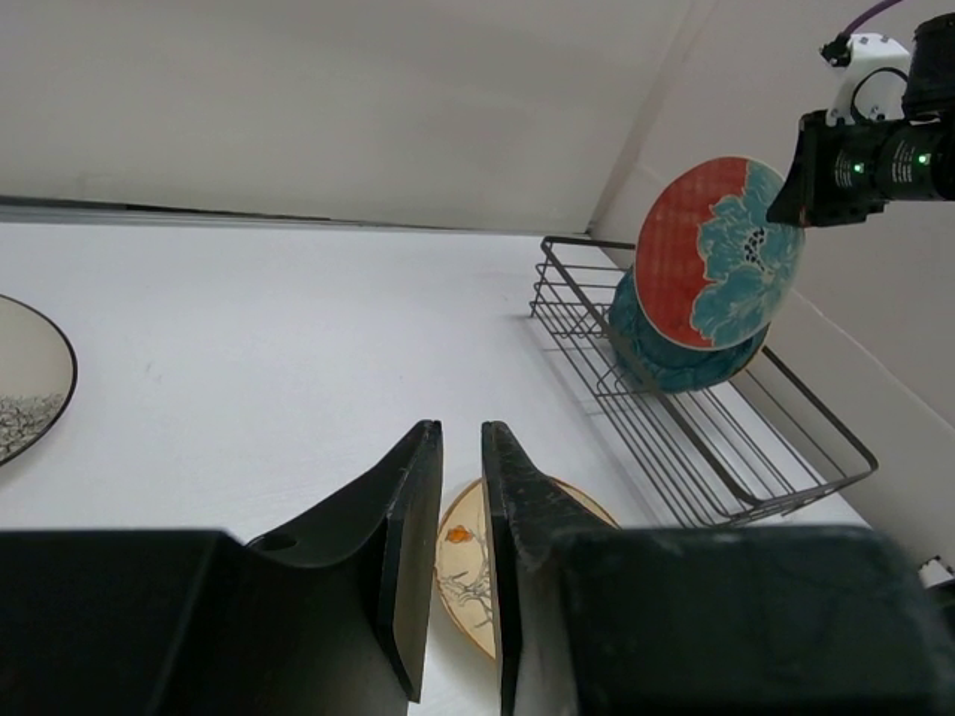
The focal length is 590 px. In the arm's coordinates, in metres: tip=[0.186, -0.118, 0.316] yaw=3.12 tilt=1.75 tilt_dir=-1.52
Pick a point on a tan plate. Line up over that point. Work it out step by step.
Tan plate: pixel (463, 567)
Where the gripper would land: below the picture
Offset right in the picture ≈ 0.103 m
Offset up in the picture ≈ 0.153 m
Picture right, in the arm's axes = (cos(yaw), sin(yaw)) = (cos(3.12), sin(3.12)) = (-1.000, 0.022)
Picture up, in the arm's axes = (-sin(yaw), cos(yaw)) = (-0.022, -1.000)
Move = offset right × picture right + offset up × picture up = 0.103 × (-1.000, 0.022) + 0.153 × (-0.022, -1.000) = (-0.106, -0.151) m
New position = tip + move = (0.186, -0.118) + (-0.106, -0.151) = (0.080, -0.269) m
Length of the move = √((-0.106)² + (-0.151)²) = 0.184 m
Lined up before the move (within 0.02 m)? 0.184 ≥ 0.02, so no
